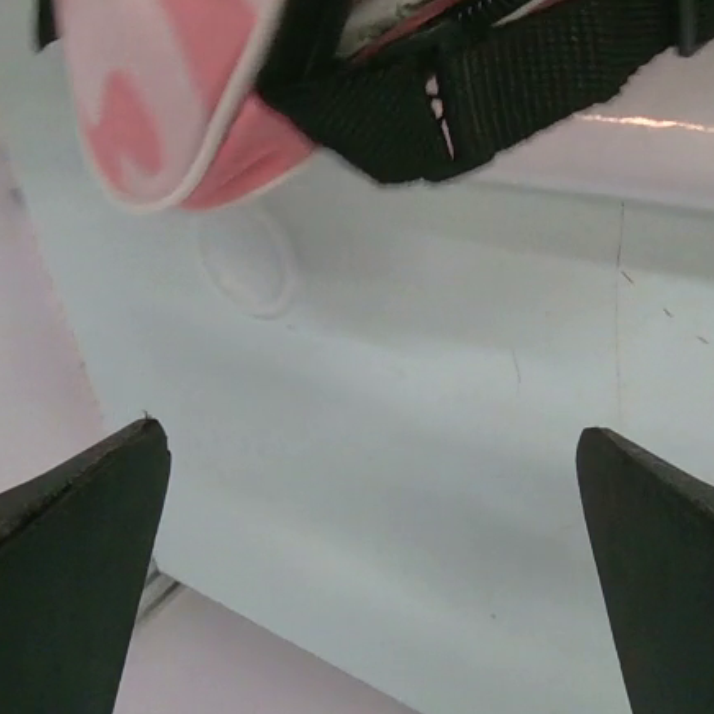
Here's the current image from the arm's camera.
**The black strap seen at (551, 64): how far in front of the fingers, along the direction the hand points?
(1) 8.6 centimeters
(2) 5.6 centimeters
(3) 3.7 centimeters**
(3)

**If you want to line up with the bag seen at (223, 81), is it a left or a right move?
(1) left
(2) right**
(1)

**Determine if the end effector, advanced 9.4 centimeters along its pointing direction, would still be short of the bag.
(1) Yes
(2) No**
(2)

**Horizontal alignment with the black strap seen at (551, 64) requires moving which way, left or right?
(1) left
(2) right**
(2)

